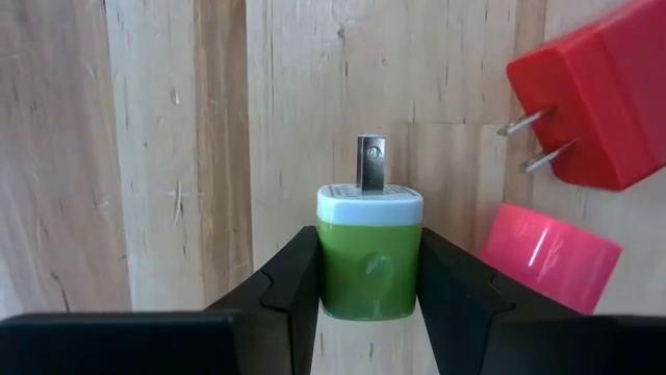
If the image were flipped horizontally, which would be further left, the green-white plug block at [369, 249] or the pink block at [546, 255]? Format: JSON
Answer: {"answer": "the pink block"}
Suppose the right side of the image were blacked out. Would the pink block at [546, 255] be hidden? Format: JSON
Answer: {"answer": "yes"}
